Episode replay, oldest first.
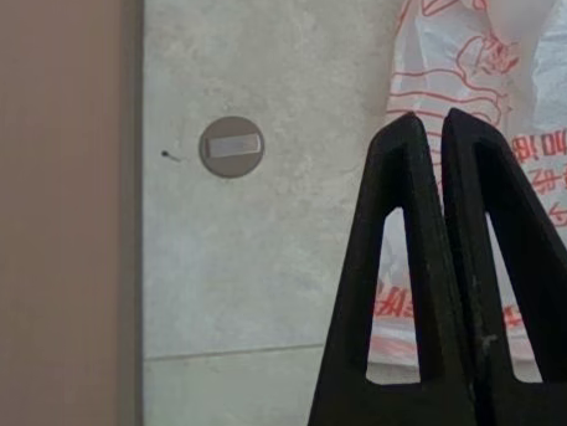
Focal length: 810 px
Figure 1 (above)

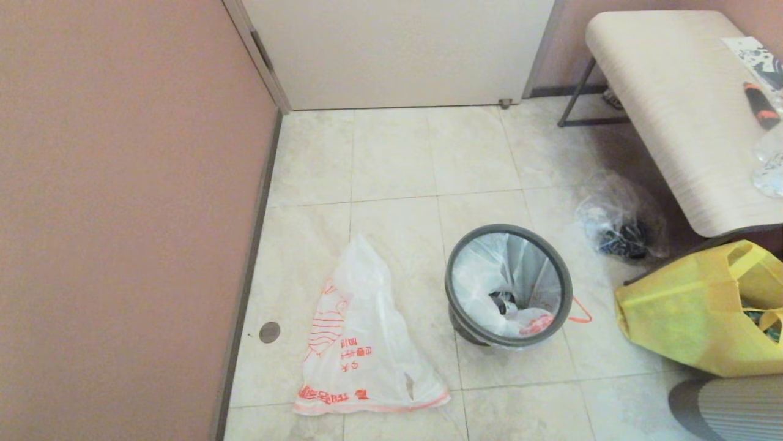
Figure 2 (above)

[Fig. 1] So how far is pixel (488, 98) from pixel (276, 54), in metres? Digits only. 0.219
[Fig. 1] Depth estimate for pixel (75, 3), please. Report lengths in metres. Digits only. 0.592
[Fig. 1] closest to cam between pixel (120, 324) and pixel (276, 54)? pixel (120, 324)
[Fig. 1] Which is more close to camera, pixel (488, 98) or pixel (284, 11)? pixel (488, 98)
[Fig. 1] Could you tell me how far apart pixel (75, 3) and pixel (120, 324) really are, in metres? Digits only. 0.244
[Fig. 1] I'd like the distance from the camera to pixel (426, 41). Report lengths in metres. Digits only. 0.698
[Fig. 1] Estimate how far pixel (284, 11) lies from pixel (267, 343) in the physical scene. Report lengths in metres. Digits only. 0.329
